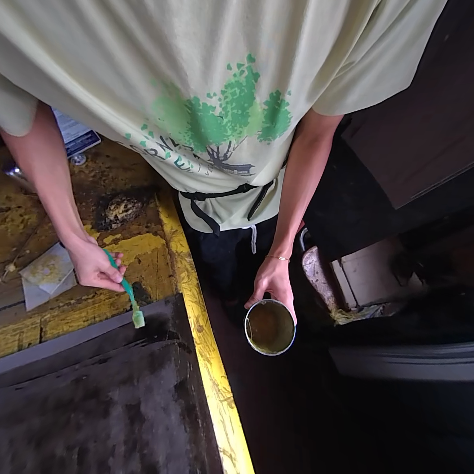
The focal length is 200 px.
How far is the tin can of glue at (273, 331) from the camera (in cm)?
31.5
